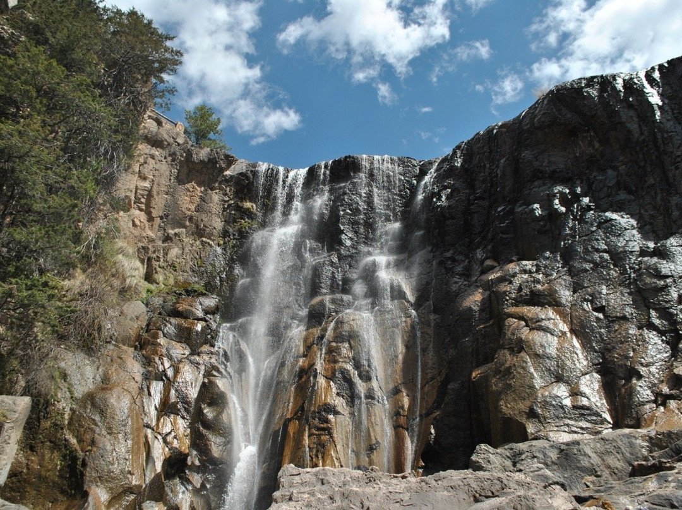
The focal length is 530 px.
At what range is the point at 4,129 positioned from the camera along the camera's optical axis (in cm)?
1281

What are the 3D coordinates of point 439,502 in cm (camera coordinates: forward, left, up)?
(679, -126, -317)

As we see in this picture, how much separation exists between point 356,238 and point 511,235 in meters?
6.83

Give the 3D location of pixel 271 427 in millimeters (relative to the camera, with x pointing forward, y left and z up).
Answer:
(15328, 2013, -4983)

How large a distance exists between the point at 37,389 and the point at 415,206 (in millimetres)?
14299

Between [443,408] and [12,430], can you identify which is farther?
[443,408]

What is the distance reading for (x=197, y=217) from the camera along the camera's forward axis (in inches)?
890

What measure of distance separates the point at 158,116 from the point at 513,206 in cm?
1589

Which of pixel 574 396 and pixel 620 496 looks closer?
pixel 620 496

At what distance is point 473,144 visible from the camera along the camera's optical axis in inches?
782

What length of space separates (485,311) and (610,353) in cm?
336

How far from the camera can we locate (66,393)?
12594 millimetres

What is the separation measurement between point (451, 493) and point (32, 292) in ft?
33.3

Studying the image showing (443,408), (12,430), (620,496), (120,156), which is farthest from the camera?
(120,156)

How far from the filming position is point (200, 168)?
2338cm

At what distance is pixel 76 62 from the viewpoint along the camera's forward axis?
57.5 feet

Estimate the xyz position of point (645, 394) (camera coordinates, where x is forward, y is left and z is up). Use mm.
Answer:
(10891, -6233, -2868)

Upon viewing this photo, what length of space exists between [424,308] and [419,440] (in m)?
4.33

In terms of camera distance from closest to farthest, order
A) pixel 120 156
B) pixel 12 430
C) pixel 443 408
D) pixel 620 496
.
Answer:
pixel 620 496
pixel 12 430
pixel 443 408
pixel 120 156

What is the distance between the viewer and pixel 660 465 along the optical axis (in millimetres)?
7699

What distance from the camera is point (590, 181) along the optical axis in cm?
1548

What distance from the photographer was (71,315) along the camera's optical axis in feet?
45.7

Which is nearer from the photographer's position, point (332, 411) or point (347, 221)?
point (332, 411)
